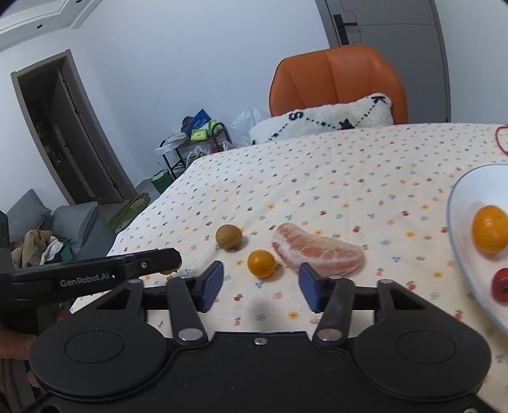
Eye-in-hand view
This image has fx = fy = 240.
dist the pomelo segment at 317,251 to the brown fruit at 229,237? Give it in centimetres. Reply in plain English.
The estimated distance from the brown fruit at 229,237 to the pomelo segment at 317,251 is 9.6 cm.
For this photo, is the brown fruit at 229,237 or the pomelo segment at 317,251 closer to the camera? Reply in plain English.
Comparing the brown fruit at 229,237 with the pomelo segment at 317,251, the nearer to the camera is the pomelo segment.
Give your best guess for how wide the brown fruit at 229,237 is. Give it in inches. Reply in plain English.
Measured across, the brown fruit at 229,237 comes to 1.1 in.
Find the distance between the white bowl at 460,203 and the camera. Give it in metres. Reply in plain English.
Seen from the camera, the white bowl at 460,203 lies at a depth of 0.147 m.
